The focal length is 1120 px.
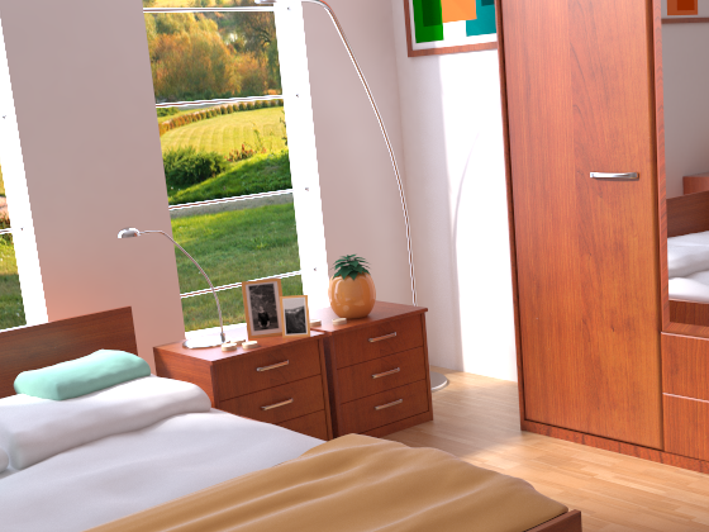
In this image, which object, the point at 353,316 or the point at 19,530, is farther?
the point at 353,316

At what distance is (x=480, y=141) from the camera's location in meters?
4.51

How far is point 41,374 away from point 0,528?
903mm

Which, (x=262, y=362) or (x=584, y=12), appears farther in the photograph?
(x=262, y=362)

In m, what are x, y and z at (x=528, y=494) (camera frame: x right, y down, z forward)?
(0.38, 0.50, 2.41)

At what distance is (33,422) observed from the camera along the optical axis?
3145 millimetres

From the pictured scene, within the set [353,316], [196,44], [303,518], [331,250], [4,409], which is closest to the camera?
[303,518]

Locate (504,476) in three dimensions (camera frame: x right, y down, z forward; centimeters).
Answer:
(34, 48, 253)

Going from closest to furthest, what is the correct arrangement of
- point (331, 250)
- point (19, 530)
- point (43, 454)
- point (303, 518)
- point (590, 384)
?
1. point (303, 518)
2. point (19, 530)
3. point (43, 454)
4. point (590, 384)
5. point (331, 250)

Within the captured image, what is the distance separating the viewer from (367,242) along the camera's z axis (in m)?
4.80

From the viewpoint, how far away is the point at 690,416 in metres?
3.33

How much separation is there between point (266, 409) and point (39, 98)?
129 cm

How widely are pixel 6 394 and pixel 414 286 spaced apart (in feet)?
5.79

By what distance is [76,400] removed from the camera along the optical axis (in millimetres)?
3323

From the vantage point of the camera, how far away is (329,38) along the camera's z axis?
4.61 metres

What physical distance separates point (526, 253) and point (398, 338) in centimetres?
58

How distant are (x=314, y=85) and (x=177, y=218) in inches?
77.2

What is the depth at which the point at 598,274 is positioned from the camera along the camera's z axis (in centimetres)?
353

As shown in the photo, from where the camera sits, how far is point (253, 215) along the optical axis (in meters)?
6.45

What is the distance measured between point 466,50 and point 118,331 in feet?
5.72

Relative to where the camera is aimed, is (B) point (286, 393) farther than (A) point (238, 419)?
Yes

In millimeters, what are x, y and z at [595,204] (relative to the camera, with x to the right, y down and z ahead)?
(756, -193, 3494)

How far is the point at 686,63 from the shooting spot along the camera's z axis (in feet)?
10.3
